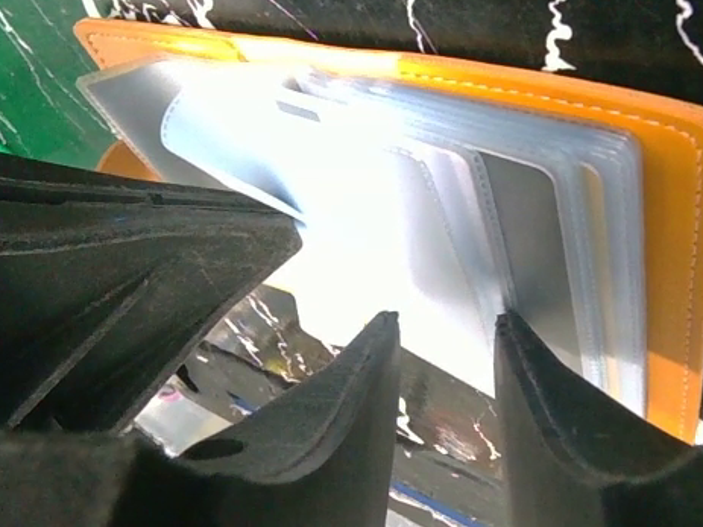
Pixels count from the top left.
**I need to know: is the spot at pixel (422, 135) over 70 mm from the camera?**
yes

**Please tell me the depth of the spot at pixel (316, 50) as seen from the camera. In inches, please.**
5.1 in from the camera.

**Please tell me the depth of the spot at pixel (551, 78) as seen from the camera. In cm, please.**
10.0 cm or so.

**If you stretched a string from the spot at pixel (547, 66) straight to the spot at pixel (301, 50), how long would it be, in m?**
roughly 0.052 m

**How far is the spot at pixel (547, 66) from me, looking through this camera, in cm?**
The depth is 10.1 cm.

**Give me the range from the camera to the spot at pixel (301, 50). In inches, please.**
I'd say 5.2 in.

